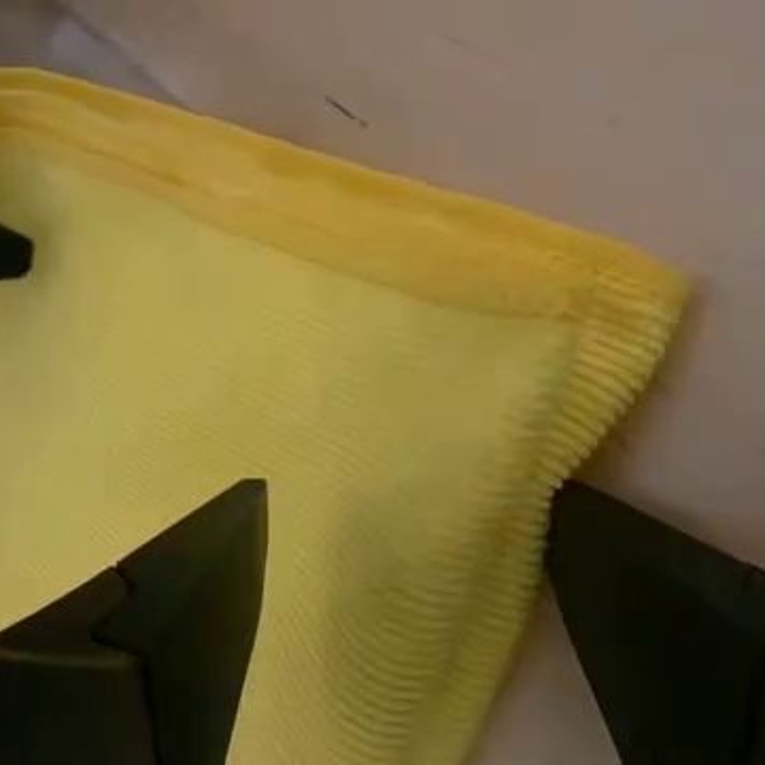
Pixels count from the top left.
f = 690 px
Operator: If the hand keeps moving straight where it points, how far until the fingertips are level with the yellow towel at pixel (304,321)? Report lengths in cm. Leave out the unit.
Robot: 2.9
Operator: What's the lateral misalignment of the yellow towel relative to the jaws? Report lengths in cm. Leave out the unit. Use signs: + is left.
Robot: 2.1
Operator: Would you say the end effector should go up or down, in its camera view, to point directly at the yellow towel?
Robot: up
